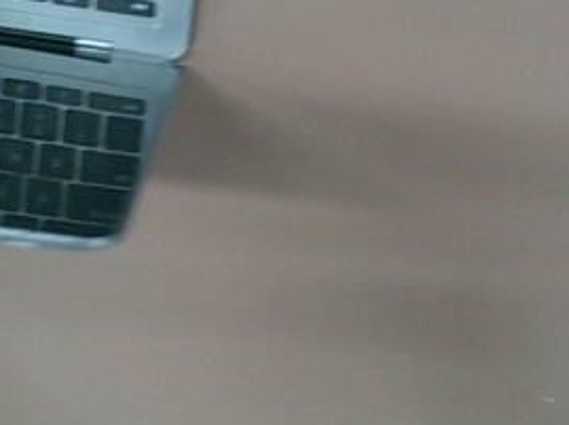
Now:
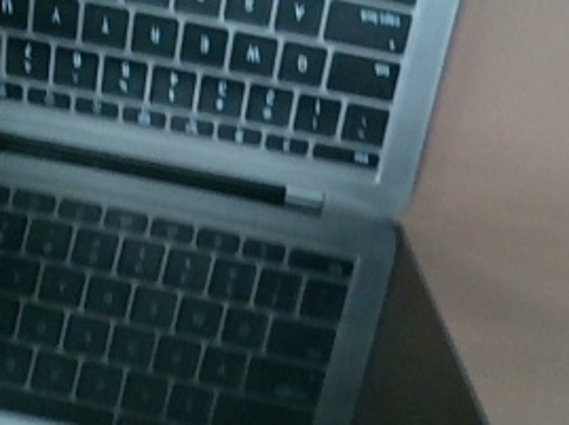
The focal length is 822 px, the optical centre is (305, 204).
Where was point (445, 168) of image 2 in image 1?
[220, 14]
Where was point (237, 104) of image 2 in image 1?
out of view
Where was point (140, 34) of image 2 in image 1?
out of view
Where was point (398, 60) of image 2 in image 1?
out of view
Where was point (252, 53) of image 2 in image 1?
out of view
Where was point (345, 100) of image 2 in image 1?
out of view
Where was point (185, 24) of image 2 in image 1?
out of view
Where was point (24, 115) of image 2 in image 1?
out of view
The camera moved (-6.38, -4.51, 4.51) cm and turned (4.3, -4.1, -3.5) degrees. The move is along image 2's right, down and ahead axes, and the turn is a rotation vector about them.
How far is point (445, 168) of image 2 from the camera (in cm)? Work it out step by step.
Same point in image 1: (220, 14)
Lens distortion: small
Without the rotation = (220, 14) rotated by (-4.3, 4.1, 3.5) degrees = (290, 76)
Shift in x = 290 − 445 = -155 px
Pixels from centre = 290 − 305 = -15 px
Depth = (focal length × move right − pixels from centre × move ahead) ÷ shift = (822 × (-6.38) − (-15) × 4.51) ÷ (-155) = (-5244.36 − (-67.65)) ÷ (-155) = -5176.71 ÷ (-155) = 33.4 cm
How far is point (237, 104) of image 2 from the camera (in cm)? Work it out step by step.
Same point in image 1: out of view, so can't triangulate
Estimated depth ≈ 31.7 cm
